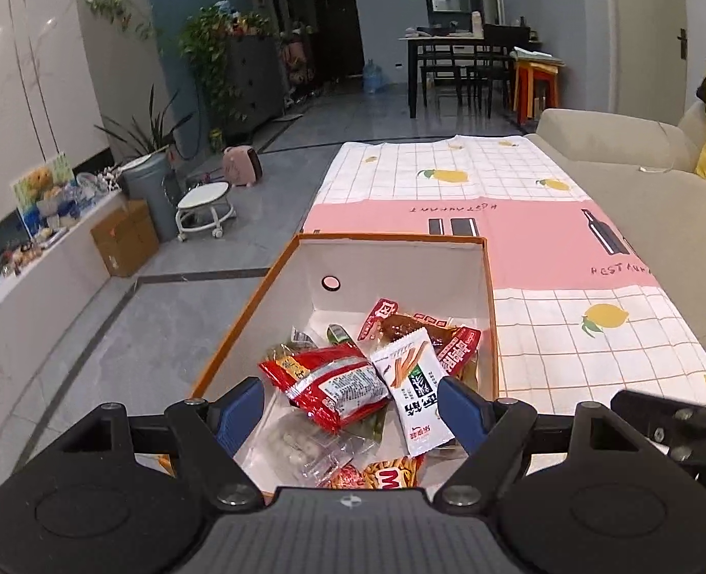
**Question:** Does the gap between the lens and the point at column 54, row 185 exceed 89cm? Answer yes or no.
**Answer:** Yes

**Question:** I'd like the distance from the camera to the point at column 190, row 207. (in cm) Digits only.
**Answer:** 153

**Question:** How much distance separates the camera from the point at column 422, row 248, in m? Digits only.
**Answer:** 0.40

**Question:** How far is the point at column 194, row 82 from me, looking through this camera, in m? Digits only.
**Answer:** 2.52

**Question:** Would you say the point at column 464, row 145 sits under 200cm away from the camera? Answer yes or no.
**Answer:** Yes

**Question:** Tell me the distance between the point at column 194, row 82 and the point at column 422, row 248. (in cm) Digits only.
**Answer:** 294

